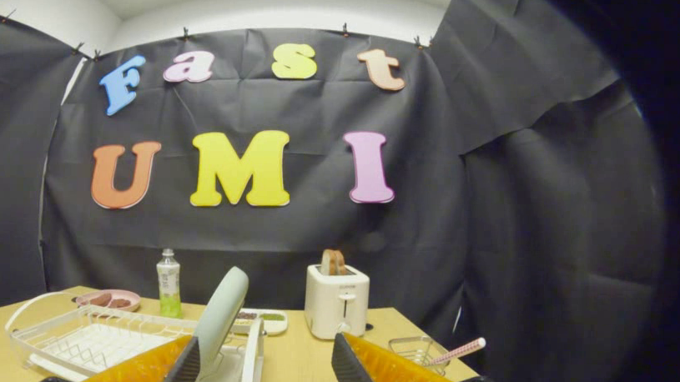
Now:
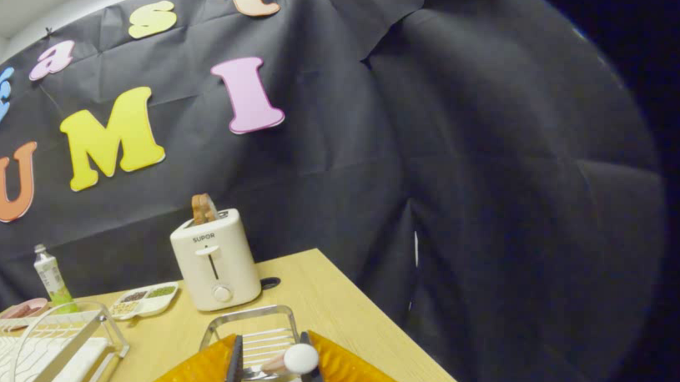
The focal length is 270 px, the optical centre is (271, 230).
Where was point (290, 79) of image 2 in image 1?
[403, 161]
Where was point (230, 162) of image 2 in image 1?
[342, 223]
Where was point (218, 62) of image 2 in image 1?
[349, 129]
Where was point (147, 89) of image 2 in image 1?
[285, 135]
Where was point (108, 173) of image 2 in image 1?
[232, 200]
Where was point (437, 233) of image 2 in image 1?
[476, 311]
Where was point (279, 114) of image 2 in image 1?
[390, 193]
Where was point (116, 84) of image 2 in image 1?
[256, 119]
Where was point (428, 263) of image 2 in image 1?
[461, 333]
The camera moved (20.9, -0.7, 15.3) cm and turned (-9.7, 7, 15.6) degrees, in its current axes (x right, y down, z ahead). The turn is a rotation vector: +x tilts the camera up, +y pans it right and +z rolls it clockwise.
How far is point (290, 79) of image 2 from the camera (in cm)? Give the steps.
Match in image 1: (403, 161)
Lens distortion: too large to triangulate
Depth by eye ≈ 69.3 cm
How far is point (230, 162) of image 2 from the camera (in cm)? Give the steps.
Match in image 1: (342, 223)
Lens distortion: too large to triangulate
Depth by eye ≈ 71.7 cm
